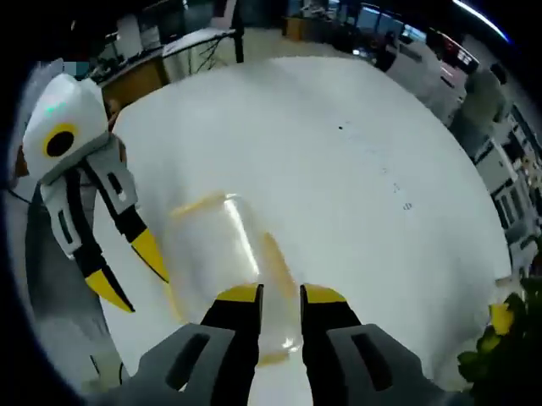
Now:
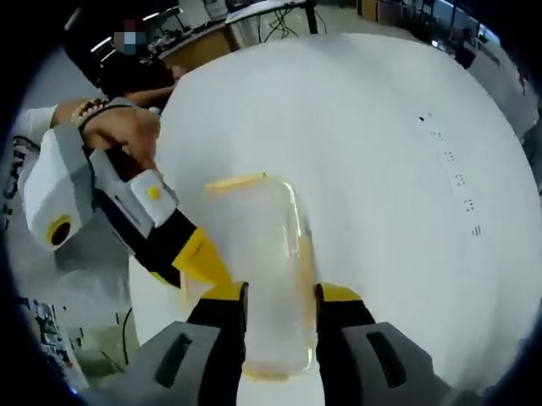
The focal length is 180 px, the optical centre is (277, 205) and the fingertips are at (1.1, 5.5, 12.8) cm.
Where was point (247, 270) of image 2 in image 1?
[224, 283]
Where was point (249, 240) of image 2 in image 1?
[219, 255]
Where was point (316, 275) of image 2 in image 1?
[287, 275]
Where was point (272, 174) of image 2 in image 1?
[225, 191]
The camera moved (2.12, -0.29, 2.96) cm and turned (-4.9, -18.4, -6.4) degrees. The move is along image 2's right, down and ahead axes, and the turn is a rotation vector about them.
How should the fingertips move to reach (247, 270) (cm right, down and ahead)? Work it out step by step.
Match in image 1: (224, 283)
Lens distortion: too large to triangulate
Depth by eye ≈ 20.2 cm
Right of the camera ≈ -3.6 cm
Down from the camera ≈ 7.7 cm
From the fingertips = (right, down, depth) - fingertips = (-3.6, 7.7, 20.2) - (1.1, 5.5, 12.8) = (-4.7, 2.2, 7.4) cm
Between the fingers? no
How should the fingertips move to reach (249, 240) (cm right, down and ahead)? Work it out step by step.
Match in image 1: (219, 255)
Lens distortion: too large to triangulate
Depth by eye ≈ 21.4 cm
Right of the camera ≈ -3.5 cm
Down from the camera ≈ 4.2 cm
From the fingertips = (right, down, depth) - fingertips = (-3.5, 4.2, 21.4) - (1.1, 5.5, 12.8) = (-4.6, -1.3, 8.6) cm
Between the fingers? no
